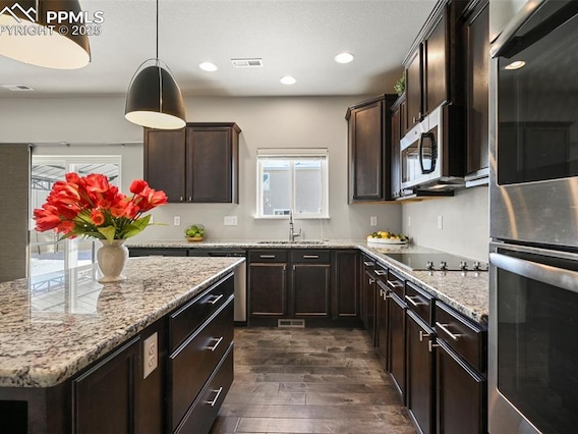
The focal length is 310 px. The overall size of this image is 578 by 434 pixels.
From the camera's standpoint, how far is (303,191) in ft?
14.0

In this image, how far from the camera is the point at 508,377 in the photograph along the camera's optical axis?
2.59 feet

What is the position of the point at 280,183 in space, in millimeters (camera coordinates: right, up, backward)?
(-110, 454, -4278)

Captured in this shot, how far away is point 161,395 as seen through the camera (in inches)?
44.9

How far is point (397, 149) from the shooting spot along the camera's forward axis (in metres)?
3.20

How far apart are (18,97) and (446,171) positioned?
5.43m

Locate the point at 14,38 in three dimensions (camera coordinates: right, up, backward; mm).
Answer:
(-1210, 791, -1436)

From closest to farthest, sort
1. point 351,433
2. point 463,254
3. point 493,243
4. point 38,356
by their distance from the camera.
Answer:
point 38,356, point 493,243, point 351,433, point 463,254

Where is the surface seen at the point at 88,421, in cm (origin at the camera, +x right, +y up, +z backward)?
(-45, -46, -73)

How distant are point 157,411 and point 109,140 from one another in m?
4.16

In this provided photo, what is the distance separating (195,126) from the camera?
3886 mm

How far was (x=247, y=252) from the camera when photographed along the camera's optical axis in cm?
359

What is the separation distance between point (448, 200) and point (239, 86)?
2.77 metres

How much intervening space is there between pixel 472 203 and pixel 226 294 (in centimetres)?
183

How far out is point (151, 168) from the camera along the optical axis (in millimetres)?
3924

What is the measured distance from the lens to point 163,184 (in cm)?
394

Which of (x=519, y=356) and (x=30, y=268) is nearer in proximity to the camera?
(x=519, y=356)

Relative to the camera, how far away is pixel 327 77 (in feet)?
11.8

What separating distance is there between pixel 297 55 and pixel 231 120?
4.77ft

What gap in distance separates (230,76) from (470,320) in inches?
138

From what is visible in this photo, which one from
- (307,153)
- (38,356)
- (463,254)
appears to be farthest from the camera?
(307,153)

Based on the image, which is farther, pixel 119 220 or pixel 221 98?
pixel 221 98

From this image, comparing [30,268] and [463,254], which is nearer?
[463,254]
